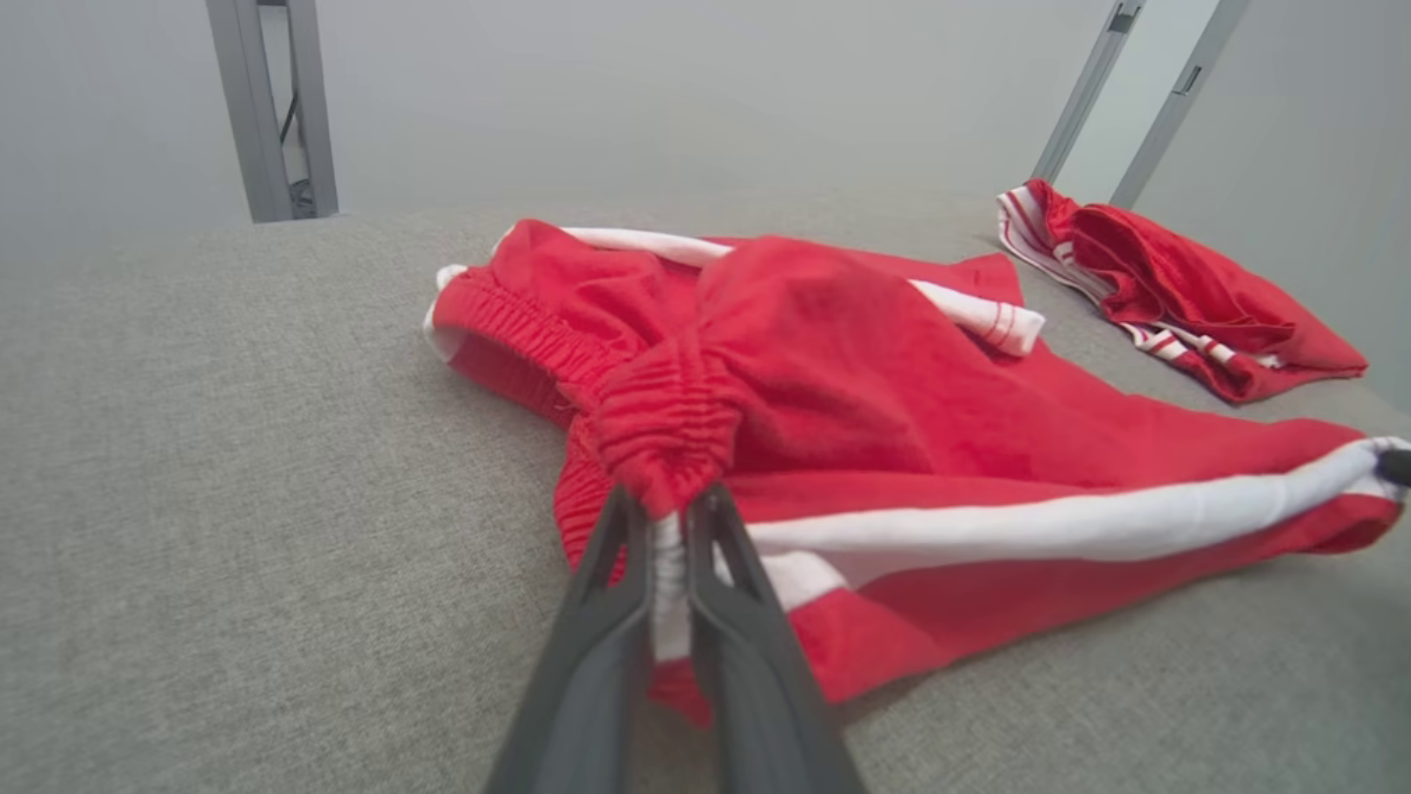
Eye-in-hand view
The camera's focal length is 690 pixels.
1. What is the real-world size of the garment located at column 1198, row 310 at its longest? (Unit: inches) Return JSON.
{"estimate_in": 8}
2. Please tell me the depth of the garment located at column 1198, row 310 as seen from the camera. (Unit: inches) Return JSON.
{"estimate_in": 14}
